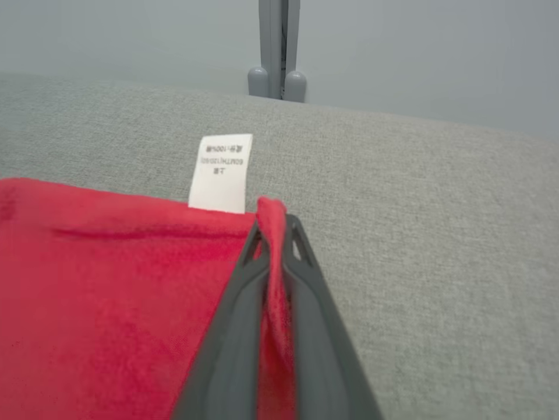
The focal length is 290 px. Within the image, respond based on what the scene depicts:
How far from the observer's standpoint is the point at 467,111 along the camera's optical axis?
0.486 meters

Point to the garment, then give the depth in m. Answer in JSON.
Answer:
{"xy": [55, 292], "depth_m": 0.128}

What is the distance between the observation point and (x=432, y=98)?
48.3 cm

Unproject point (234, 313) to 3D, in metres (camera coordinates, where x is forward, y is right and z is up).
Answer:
(0.067, -0.011, -0.024)

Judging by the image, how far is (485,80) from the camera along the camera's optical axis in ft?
1.440

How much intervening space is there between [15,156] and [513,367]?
318 mm

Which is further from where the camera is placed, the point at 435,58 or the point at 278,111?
the point at 435,58

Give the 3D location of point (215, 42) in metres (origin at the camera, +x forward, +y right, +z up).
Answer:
(0.490, -0.113, 0.293)

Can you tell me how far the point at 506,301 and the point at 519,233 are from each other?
5.1 cm

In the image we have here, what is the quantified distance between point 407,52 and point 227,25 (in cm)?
29.3

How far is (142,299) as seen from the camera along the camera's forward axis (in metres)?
0.127

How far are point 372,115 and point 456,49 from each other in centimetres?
29.2

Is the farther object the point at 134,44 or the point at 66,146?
the point at 134,44

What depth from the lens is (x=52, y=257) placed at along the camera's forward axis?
0.453ft

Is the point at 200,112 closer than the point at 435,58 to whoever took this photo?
Yes

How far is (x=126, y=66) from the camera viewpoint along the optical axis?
1.858 ft

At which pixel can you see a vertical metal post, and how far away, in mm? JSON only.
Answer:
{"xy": [277, 46], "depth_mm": 481}

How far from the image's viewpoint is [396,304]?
137mm

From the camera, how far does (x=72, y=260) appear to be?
5.42 inches
